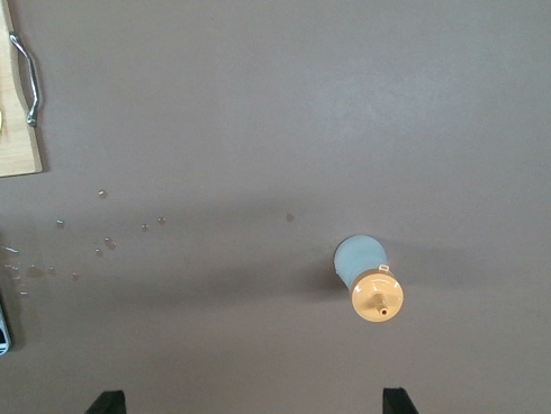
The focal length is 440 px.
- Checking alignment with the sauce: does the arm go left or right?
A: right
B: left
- A: right
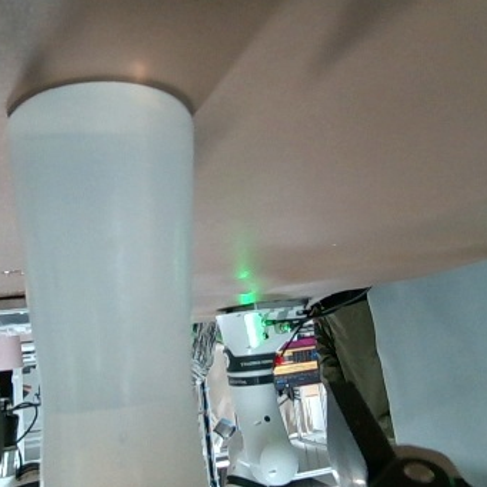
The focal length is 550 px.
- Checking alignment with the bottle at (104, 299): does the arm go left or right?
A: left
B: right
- A: left
